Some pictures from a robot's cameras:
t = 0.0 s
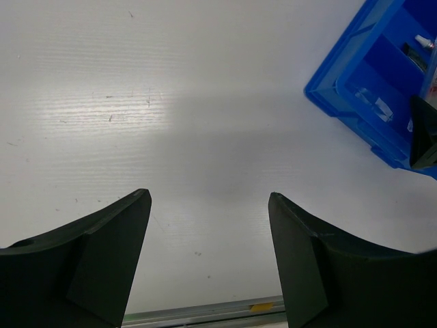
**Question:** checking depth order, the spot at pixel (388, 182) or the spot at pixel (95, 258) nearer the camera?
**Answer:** spot at pixel (95, 258)

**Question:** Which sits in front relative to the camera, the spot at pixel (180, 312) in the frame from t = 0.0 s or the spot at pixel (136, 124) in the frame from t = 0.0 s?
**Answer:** spot at pixel (136, 124) in the frame from t = 0.0 s

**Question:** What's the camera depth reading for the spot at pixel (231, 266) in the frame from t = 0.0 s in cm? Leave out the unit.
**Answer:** 38.3

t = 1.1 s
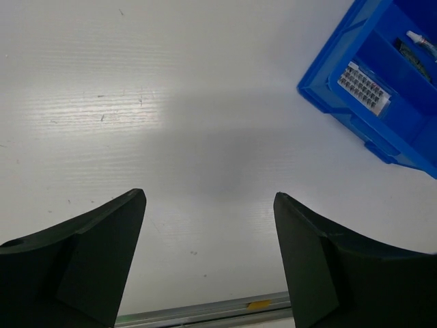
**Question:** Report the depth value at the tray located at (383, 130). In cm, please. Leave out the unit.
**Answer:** 29.0

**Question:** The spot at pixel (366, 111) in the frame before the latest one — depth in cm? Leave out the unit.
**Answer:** 28.0

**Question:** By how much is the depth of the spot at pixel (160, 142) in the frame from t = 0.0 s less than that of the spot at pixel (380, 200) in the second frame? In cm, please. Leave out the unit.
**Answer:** 7.1

